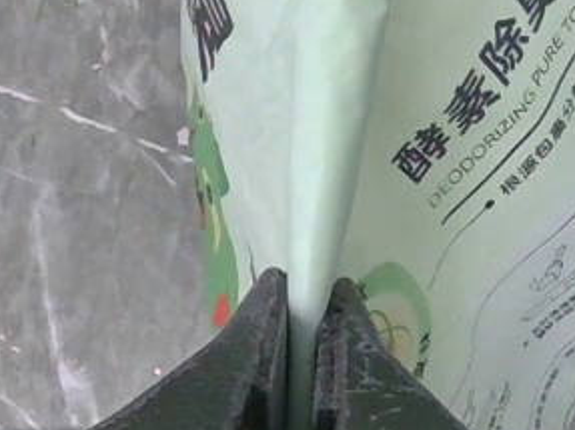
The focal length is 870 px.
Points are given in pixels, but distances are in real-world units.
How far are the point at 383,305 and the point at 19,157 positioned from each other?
0.969 feet

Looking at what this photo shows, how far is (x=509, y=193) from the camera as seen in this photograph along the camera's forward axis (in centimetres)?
18.5

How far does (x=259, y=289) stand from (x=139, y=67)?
0.972ft

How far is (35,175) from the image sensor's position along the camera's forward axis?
0.42 meters

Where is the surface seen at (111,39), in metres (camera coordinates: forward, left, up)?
(0.415, 0.082, 0.084)

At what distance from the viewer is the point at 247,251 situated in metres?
0.17

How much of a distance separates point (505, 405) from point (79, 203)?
24.5 cm

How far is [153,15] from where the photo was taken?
16.16 inches

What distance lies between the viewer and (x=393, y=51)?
15.0cm

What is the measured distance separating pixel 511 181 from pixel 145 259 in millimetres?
245

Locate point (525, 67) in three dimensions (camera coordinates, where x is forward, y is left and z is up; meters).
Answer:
(0.171, -0.048, 0.030)

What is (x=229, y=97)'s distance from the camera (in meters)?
0.17

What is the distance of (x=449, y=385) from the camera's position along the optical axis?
0.658ft

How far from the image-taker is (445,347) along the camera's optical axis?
0.642 feet

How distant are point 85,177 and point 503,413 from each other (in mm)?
247

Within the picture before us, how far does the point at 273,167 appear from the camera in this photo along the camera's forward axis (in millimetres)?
146

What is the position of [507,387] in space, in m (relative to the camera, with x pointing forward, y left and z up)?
(0.228, -0.059, -0.046)

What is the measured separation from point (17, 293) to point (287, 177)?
1.012ft
